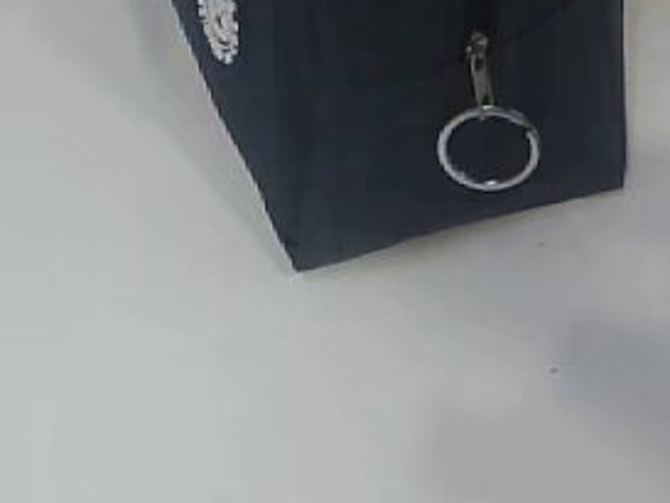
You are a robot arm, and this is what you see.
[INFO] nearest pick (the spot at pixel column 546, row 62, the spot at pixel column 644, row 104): The spot at pixel column 546, row 62
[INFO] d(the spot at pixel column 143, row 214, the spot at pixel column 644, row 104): 210 mm
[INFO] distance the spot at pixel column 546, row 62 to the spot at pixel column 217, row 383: 162 mm
